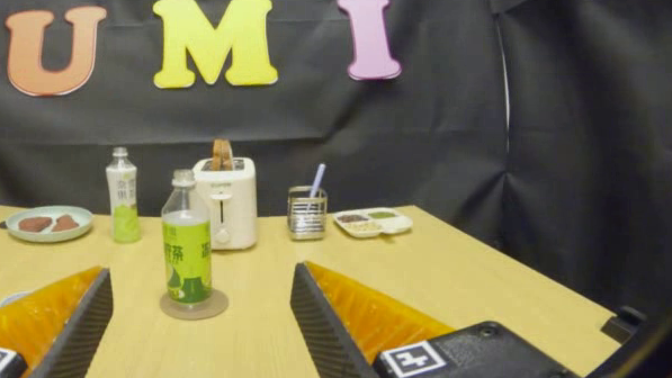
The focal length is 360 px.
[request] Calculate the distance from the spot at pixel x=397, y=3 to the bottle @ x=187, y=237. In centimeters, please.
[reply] 91.8 cm
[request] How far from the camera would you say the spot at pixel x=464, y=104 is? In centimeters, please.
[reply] 101.0 cm
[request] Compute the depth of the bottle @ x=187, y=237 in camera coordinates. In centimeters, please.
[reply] 40.5 cm
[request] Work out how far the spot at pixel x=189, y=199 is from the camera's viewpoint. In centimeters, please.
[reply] 41.3 cm
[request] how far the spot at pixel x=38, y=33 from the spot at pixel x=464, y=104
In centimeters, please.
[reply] 125.6 cm
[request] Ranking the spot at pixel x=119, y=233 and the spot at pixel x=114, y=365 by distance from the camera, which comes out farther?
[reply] the spot at pixel x=119, y=233
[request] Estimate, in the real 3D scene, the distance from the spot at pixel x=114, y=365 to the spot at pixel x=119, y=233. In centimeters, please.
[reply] 39.5 cm
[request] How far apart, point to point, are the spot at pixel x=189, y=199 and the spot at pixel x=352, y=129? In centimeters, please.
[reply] 64.3 cm
